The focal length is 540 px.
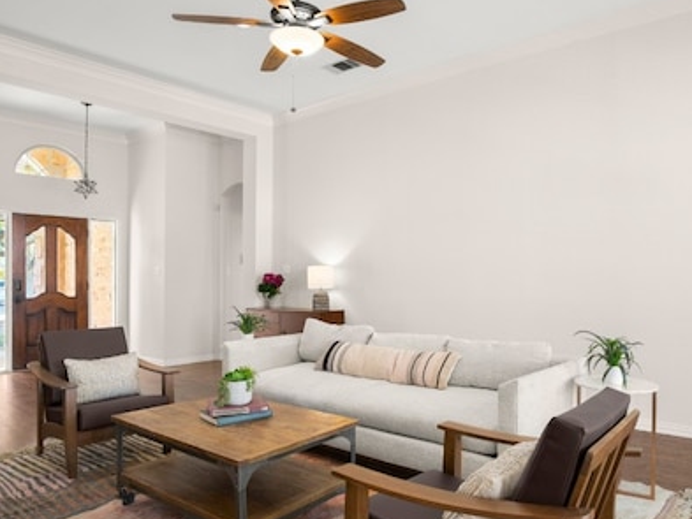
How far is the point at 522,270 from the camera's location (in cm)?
473

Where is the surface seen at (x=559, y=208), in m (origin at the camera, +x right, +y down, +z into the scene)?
(1.86, -0.44, 4.52)

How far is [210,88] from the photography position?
20.0ft

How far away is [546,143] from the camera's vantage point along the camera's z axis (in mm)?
4618

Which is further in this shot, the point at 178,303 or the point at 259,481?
the point at 178,303

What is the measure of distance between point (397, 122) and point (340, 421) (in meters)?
3.80

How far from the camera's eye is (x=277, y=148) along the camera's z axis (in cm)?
716

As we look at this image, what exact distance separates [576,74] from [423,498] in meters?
4.07

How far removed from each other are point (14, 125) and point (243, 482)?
22.9 feet

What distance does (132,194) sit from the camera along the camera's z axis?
8.41m

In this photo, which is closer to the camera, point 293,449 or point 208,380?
point 293,449

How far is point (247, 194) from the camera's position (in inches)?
280

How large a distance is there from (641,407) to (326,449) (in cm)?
253

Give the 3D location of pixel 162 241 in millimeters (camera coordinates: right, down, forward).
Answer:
(-2513, -236, 7730)

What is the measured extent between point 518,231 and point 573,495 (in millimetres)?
3599

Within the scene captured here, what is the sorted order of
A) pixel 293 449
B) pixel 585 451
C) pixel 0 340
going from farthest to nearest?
pixel 0 340 → pixel 293 449 → pixel 585 451

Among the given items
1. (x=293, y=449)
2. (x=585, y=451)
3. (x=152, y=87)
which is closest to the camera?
(x=585, y=451)

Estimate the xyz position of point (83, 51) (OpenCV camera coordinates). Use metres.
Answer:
(-2.35, -1.88, 5.14)

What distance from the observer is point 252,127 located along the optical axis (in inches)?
275

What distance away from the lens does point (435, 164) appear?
5.44m

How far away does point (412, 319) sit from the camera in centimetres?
561

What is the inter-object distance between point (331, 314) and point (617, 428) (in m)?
4.60

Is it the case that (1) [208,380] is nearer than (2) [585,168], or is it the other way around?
(2) [585,168]
